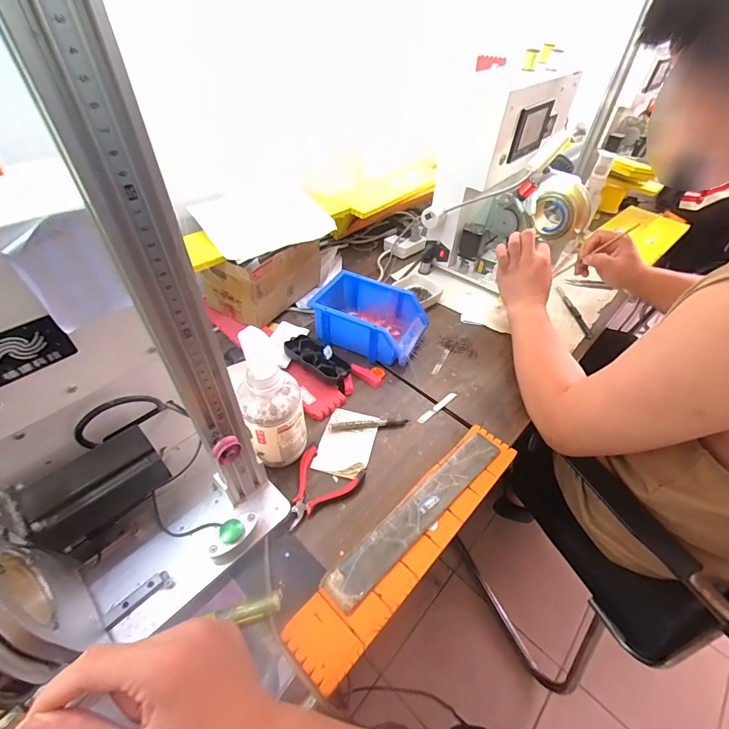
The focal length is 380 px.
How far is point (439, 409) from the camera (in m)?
0.588
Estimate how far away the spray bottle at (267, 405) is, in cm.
45.6
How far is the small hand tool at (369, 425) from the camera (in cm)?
55.6
